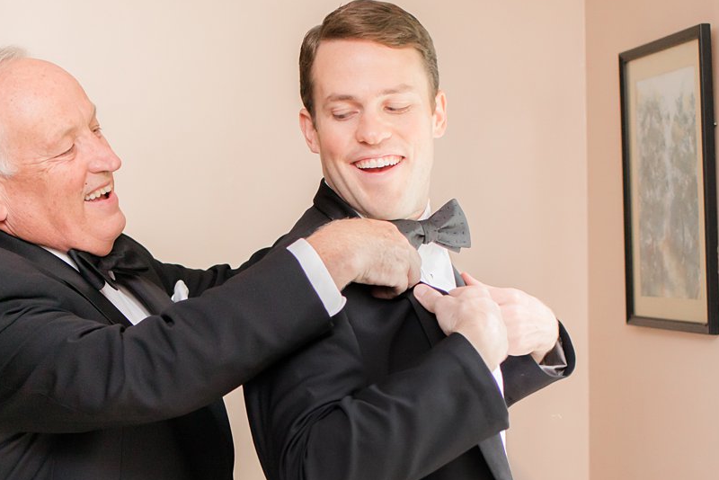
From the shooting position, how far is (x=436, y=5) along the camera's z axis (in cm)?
288

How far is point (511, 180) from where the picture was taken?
289 cm

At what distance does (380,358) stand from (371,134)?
296 mm

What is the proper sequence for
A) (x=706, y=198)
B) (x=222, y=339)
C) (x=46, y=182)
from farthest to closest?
(x=706, y=198) → (x=46, y=182) → (x=222, y=339)

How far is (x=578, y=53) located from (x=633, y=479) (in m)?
1.15

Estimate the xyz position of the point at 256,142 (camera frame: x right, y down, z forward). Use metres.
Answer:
(-0.27, -0.25, 2.81)

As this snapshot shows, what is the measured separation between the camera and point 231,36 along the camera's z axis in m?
2.81

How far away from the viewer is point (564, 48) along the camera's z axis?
2916mm

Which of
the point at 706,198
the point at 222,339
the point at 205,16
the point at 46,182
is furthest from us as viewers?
the point at 205,16

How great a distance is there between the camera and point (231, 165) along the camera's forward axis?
2799 millimetres

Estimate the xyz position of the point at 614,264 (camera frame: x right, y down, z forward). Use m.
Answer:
(0.66, 0.06, 2.75)

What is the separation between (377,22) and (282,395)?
51cm

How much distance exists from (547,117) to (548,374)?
1.58 m

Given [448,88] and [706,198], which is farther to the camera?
[448,88]

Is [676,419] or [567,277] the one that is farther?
[567,277]

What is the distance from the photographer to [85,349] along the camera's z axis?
53.5 inches

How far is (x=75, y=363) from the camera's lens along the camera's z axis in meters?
1.36

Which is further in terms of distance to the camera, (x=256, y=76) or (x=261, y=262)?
(x=256, y=76)

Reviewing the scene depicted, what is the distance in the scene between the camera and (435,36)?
9.44ft

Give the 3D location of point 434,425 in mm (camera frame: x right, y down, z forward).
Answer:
(83, 206, 1170)

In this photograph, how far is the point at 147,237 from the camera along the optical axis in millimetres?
2777

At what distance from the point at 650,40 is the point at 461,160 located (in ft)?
1.93

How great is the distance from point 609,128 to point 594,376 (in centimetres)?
66
